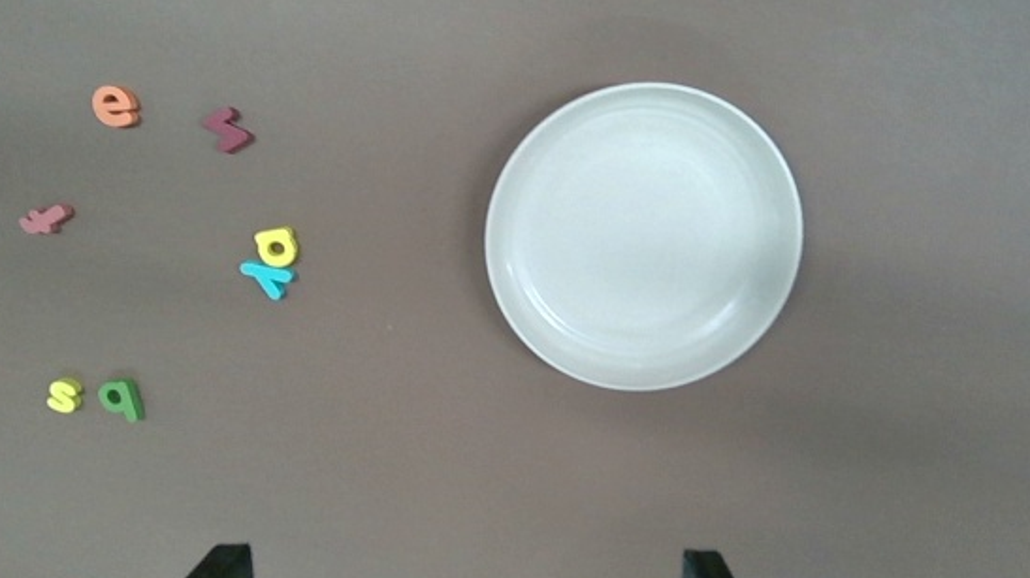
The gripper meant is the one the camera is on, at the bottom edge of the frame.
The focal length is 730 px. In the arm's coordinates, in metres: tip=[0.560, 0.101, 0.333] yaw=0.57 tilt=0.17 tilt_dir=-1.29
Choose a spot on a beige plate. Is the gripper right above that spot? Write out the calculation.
Beige plate: pixel (644, 236)
Where the gripper would land: (524, 253)
Error right in the image ~ 0.079 m
Error up in the image ~ 0.010 m
Image right, in the arm's axes = (cos(yaw), sin(yaw)) = (cos(0.57), sin(0.57)) = (0.842, 0.540)
Image up, in the arm's axes = (-sin(yaw), cos(yaw)) = (-0.540, 0.842)
Move = error right * image right + error up * image up = 0.079 * (0.842, 0.540) + 0.010 * (-0.540, 0.842) = (0.061, 0.051) m
Target = tip + move = (0.560, 0.101) + (0.061, 0.051) = (0.621, 0.152) m
Distance to move = sqrt(0.061**2 + 0.051**2) = 0.080 m
Lined up (within 0.02 m)? 0.080 >= 0.02, so no
